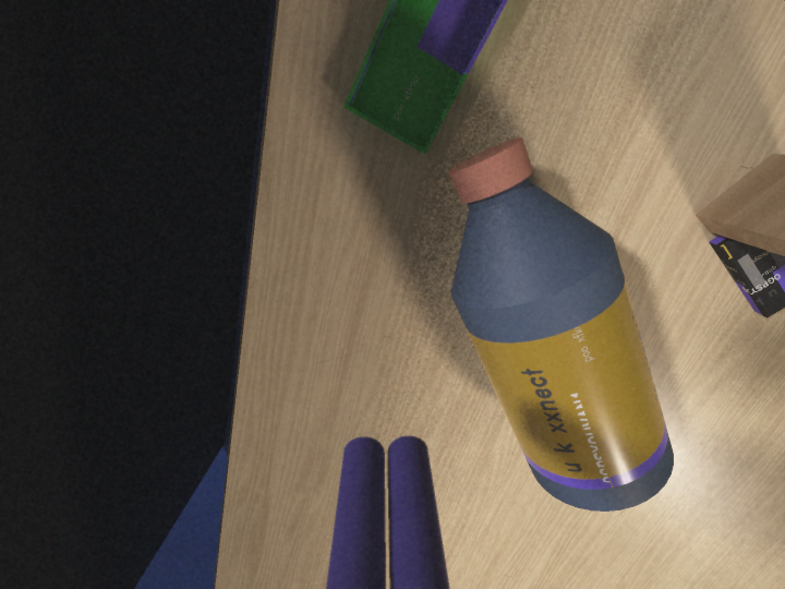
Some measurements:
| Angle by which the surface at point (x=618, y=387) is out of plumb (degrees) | 69° |
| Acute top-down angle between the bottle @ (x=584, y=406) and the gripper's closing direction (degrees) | 64° |
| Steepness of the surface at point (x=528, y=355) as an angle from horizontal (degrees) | 25° |
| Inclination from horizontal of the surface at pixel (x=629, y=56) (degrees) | 0° |
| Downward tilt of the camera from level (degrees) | 67° |
